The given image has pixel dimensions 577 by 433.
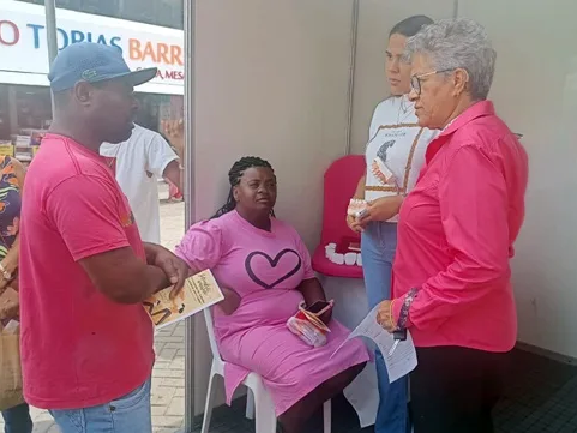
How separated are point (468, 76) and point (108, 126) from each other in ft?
2.91

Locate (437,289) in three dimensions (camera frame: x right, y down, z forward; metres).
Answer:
(0.36, 0.18, 1.24)

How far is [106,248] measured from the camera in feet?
3.55

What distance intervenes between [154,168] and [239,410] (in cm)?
129

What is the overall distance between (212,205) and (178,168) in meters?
0.26

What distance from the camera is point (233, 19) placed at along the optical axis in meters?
2.38

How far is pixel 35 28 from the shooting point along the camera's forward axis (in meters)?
1.77

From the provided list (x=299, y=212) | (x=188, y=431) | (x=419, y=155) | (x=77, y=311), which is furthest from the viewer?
(x=299, y=212)

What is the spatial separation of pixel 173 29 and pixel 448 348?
1.67 metres

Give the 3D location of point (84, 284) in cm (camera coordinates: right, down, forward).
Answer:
(-45, 15, 116)

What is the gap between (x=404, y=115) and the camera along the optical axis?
2.07m

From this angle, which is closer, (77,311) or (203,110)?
(77,311)

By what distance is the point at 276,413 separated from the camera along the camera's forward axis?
201 centimetres

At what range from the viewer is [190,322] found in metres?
2.39

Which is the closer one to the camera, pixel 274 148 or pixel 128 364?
pixel 128 364

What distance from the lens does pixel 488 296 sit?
4.27 ft

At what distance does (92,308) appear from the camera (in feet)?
3.86

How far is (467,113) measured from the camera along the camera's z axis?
129cm

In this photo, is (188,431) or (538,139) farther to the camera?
(538,139)

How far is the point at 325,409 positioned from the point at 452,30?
160cm

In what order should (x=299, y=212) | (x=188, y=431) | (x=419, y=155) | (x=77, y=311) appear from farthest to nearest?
(x=299, y=212), (x=188, y=431), (x=419, y=155), (x=77, y=311)

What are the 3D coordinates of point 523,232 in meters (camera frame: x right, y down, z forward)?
(1.45, 0.10, 3.18)

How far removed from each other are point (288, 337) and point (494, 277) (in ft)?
3.56
